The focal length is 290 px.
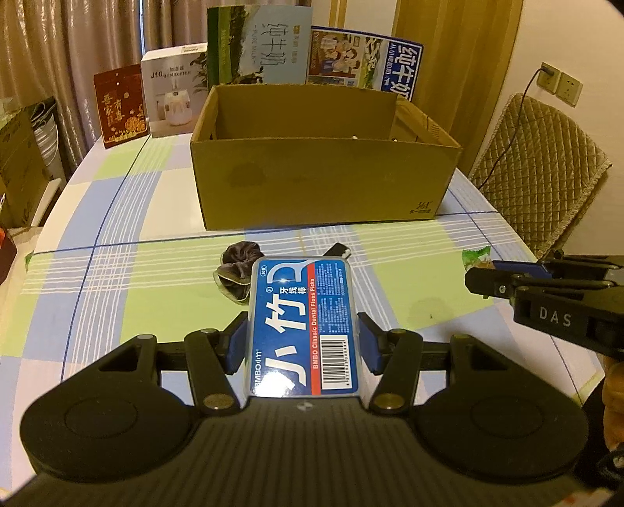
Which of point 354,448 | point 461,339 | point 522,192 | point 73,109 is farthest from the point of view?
point 73,109

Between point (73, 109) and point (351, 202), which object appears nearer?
point (351, 202)

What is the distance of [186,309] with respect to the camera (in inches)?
11.24

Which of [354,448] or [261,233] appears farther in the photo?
[261,233]

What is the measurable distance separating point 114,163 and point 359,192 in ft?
1.52

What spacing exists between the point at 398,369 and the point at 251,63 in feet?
1.92

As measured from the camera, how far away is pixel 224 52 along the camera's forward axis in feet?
1.48

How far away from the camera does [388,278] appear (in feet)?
1.11

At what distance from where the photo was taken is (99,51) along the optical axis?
0.91 m

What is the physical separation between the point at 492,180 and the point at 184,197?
3.119 ft

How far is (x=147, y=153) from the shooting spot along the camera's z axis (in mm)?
497

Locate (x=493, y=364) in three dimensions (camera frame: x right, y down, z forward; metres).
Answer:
(0.058, 0.036, 0.071)

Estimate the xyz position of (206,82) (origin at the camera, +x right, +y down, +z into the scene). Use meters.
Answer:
(-0.194, -0.328, 0.486)

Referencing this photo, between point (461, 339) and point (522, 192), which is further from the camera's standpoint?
point (522, 192)

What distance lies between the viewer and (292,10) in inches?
16.37

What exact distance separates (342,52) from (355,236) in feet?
1.45

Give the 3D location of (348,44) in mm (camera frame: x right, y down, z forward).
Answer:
(95, -446, 522)

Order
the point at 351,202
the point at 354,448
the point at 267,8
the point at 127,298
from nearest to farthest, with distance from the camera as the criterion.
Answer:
the point at 354,448 < the point at 127,298 < the point at 351,202 < the point at 267,8

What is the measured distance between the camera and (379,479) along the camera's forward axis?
3.8 cm

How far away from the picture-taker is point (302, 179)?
0.33m

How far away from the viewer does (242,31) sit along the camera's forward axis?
1.395ft

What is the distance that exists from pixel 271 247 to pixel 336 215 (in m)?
0.10

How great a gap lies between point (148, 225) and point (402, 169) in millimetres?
346
